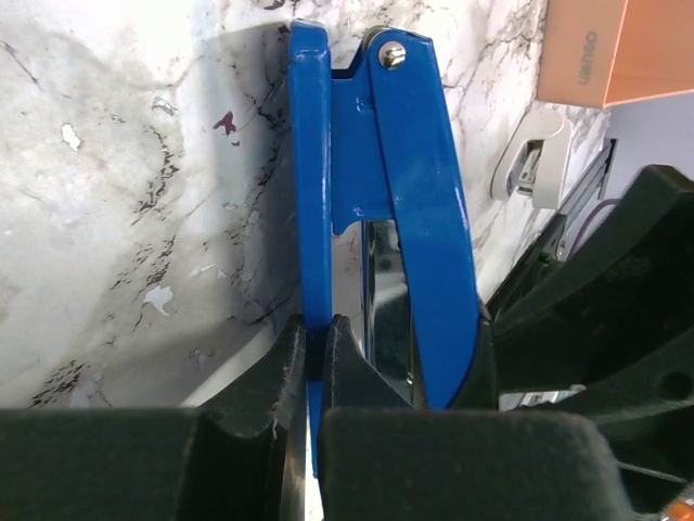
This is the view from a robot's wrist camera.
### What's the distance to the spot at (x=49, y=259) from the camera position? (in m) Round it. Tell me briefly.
0.09 m, roughly.

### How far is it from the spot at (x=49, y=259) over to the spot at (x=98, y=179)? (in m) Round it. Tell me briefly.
Somewhere around 0.02 m.

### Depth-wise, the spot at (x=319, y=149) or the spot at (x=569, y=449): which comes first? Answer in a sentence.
That's the spot at (x=569, y=449).

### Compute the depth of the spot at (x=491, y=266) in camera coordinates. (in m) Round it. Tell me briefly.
Somewhere near 0.36 m.

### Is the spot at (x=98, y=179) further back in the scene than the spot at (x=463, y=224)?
no

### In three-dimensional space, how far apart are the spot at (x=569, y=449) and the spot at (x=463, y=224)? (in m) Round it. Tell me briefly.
0.10 m or so.

